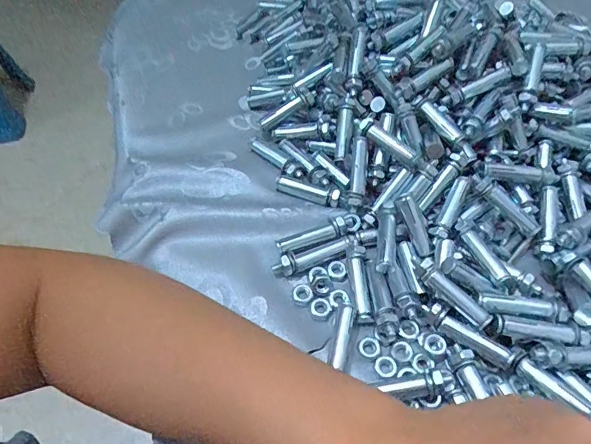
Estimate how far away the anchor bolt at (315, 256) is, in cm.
29.5
